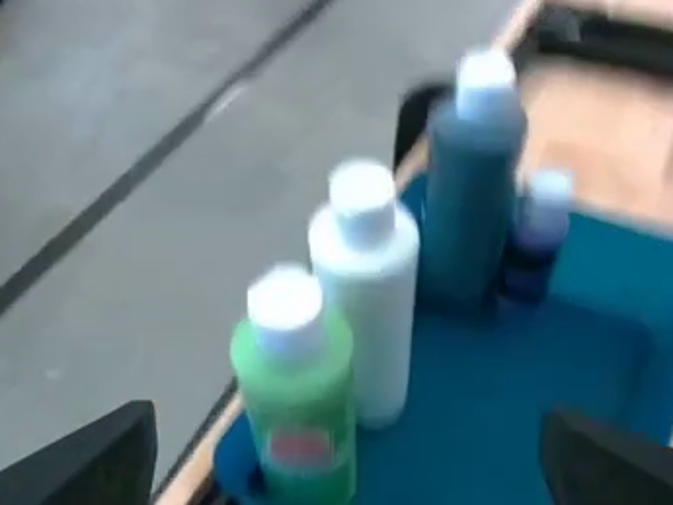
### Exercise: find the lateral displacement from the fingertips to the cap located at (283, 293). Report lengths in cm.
Left by 1.4 centimeters

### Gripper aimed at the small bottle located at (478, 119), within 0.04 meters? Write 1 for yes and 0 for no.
0

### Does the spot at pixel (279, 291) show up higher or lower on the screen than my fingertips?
Higher

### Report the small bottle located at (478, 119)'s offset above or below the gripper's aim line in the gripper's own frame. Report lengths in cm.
Up by 4.2 centimeters

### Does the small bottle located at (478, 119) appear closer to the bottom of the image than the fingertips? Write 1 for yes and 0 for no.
0

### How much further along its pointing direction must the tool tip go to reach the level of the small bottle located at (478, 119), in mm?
231 millimeters

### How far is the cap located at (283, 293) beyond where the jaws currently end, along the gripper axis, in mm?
121 millimeters

